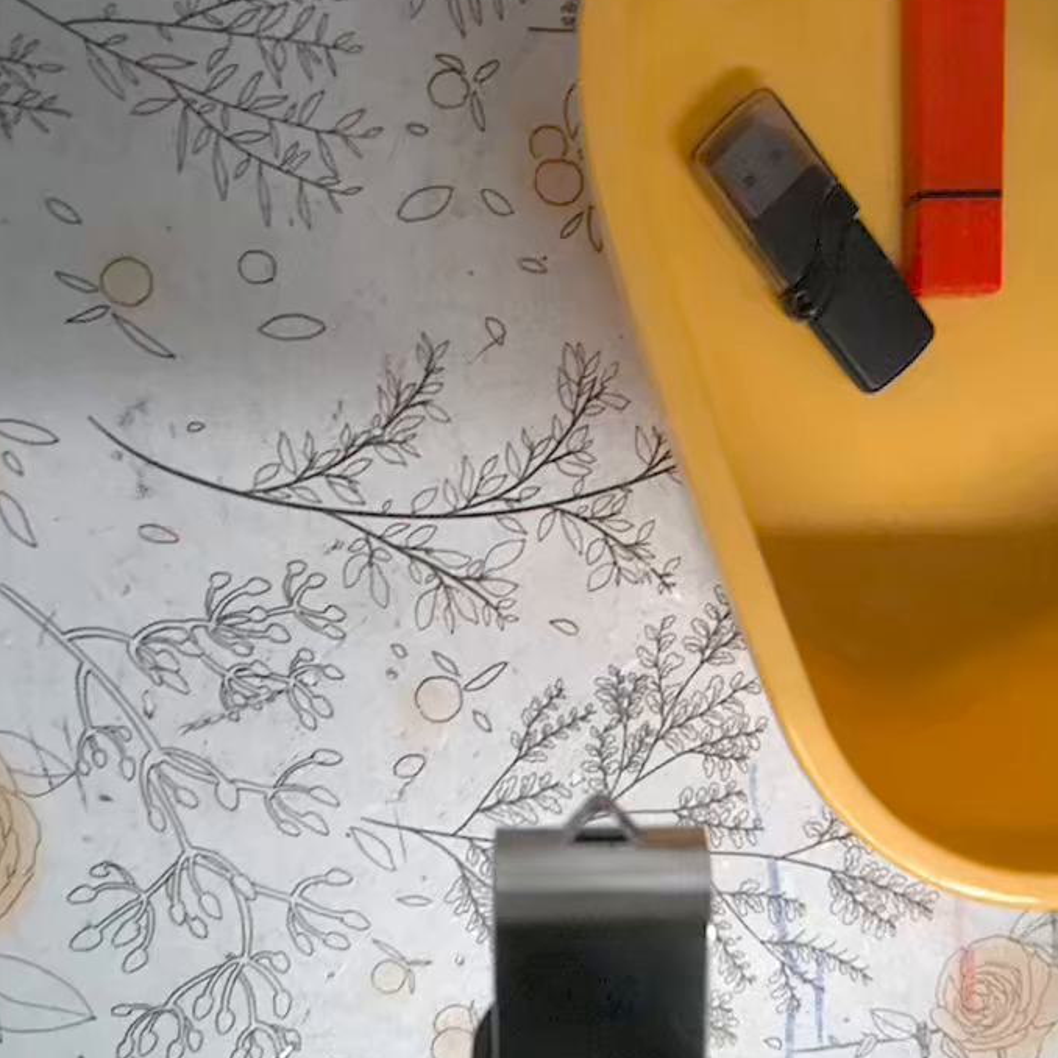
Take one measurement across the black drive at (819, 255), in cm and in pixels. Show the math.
Real span ~ 5.4 cm
Opposite edges: (727, 113), (897, 377)
Span in pixels = sqrt((897 - 727)**2 + (377 - 113)**2) = 314 px
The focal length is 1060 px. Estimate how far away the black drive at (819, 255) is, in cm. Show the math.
Distance from the camera = focal length * real span / span in pixels = 1060 * 5.4 / 314 = 18.2 cm
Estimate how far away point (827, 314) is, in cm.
19.4
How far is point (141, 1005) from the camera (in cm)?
20.6
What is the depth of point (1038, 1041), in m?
0.241
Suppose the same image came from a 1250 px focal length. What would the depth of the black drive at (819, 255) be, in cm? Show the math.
Distance from the camera = focal length * real span / span in pixels = 1250 * 5.4 / 314 = 21.5 cm
